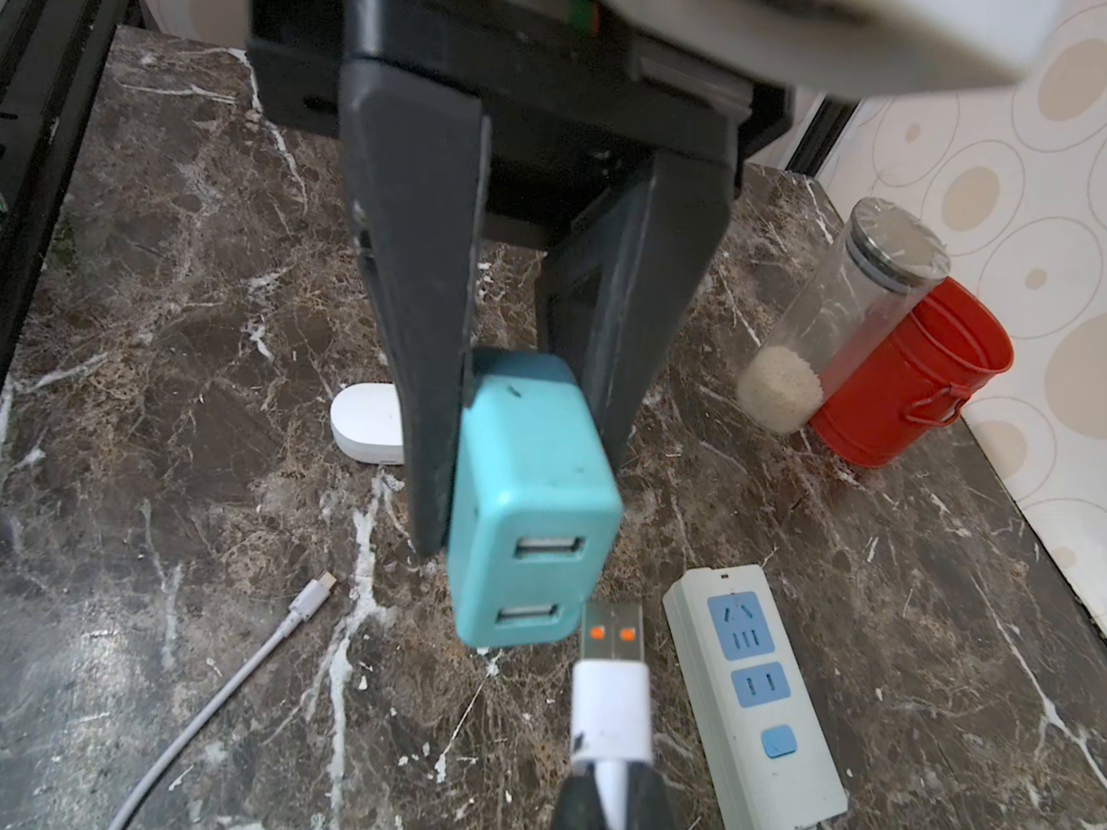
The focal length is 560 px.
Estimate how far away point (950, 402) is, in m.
0.401
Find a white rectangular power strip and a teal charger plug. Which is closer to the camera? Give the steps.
White rectangular power strip: at (776, 784), depth ≈ 27.6 cm
Teal charger plug: at (538, 510), depth ≈ 9.0 cm
Depths: 9.0 < 27.6
Closer to the camera: teal charger plug
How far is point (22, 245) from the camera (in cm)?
31.8
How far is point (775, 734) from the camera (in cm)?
28.9
